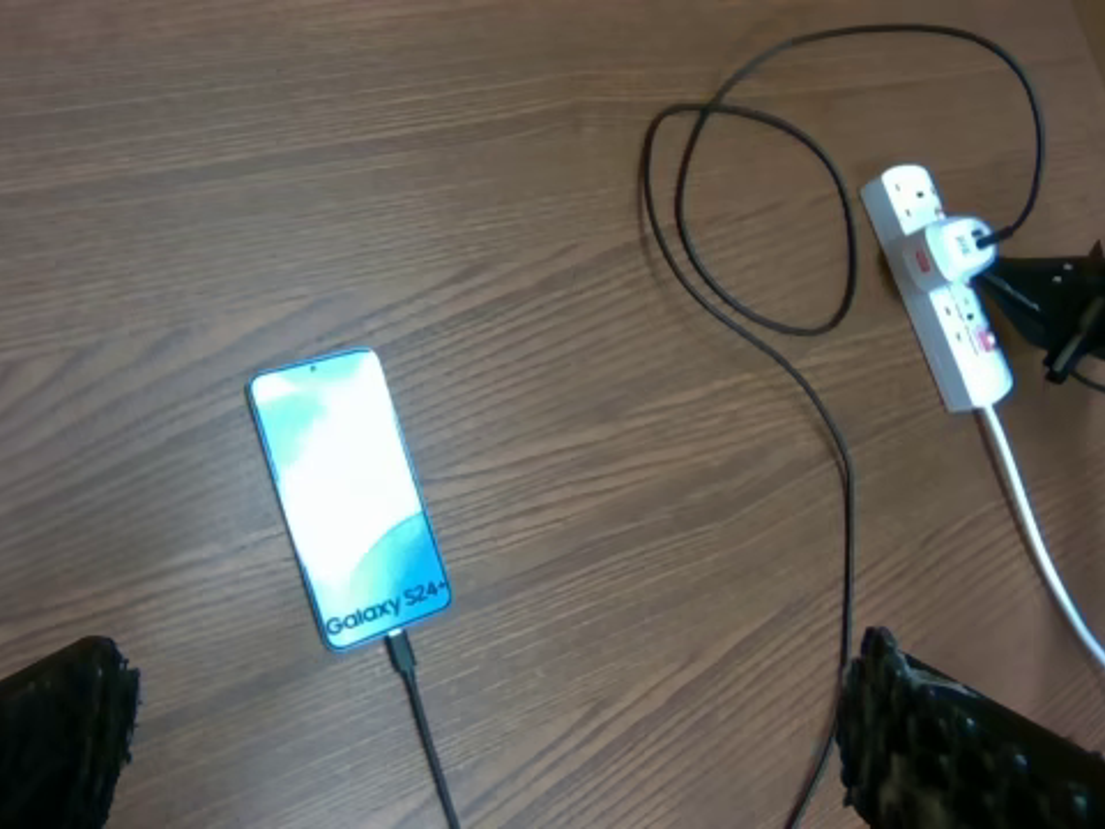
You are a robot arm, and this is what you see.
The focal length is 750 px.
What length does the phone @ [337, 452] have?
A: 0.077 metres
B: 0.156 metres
B

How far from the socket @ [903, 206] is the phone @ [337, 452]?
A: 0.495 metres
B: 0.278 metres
A

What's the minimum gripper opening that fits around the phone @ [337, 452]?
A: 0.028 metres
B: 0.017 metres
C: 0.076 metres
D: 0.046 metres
C

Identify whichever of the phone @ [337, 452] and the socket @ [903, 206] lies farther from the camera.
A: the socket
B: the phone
A

